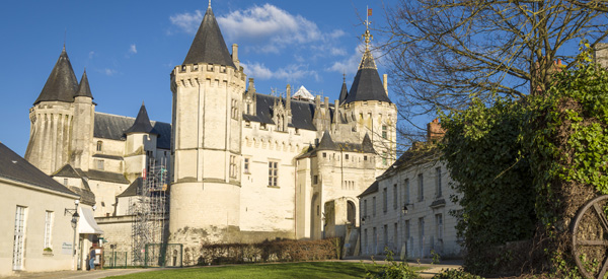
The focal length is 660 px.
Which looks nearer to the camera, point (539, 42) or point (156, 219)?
point (539, 42)

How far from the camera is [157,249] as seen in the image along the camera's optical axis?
4975 centimetres

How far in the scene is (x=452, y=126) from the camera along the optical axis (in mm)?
11883

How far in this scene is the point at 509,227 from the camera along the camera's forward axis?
1105cm

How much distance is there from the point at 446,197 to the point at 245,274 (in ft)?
38.4

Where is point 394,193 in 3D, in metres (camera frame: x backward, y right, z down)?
(-32.75, 4.47, 2.65)

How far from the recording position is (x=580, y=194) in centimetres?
875

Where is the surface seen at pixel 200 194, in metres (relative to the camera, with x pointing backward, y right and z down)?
(-48.59, -7.60, 4.00)

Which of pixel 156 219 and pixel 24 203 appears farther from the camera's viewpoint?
pixel 156 219

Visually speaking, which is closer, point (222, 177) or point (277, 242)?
point (277, 242)

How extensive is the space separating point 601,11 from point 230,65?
43.9 m

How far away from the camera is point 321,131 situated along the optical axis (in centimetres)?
6444

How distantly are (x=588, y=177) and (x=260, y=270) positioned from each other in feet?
36.9

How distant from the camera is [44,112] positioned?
60.4 metres

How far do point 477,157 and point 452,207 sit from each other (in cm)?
1436

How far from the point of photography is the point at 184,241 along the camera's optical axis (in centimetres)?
4775

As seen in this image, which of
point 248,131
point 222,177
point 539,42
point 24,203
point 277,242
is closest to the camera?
point 539,42

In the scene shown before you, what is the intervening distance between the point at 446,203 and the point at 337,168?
108ft

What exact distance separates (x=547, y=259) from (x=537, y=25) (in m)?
3.45

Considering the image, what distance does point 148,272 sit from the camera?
807 inches

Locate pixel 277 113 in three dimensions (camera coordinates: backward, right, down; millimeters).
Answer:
(-62594, -2531, -2484)

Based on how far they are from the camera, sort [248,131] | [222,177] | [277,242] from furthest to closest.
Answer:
1. [248,131]
2. [222,177]
3. [277,242]

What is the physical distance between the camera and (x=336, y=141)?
63.3 meters
